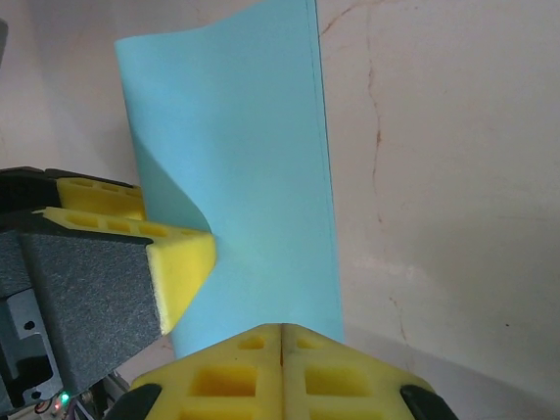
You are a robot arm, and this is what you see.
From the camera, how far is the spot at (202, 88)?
5.9 inches.
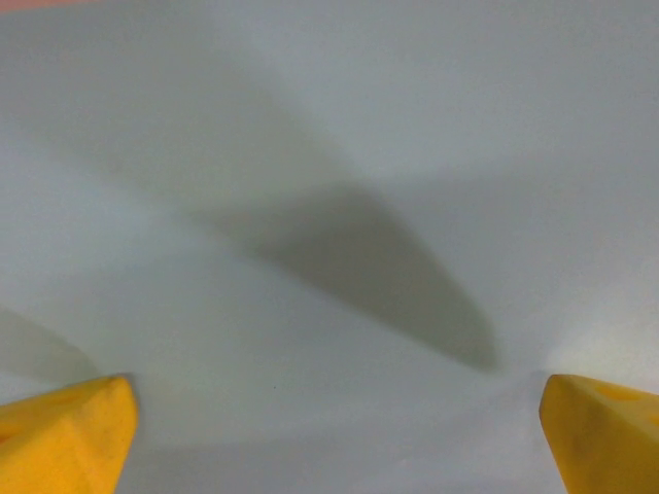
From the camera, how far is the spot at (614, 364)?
3.8 inches.
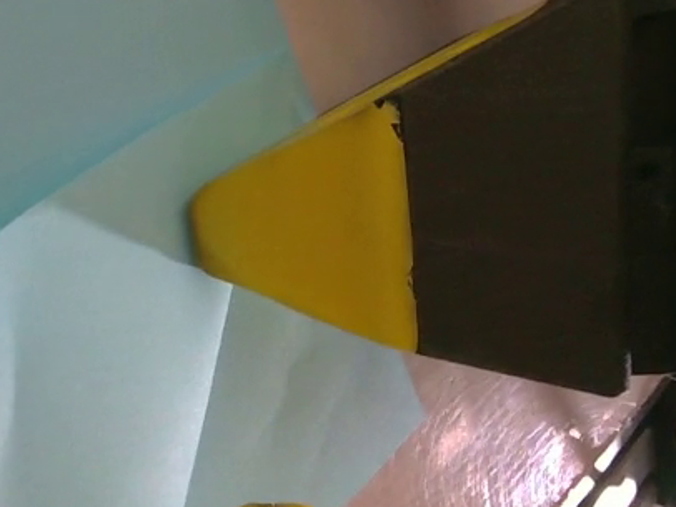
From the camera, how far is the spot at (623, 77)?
3.7 inches.
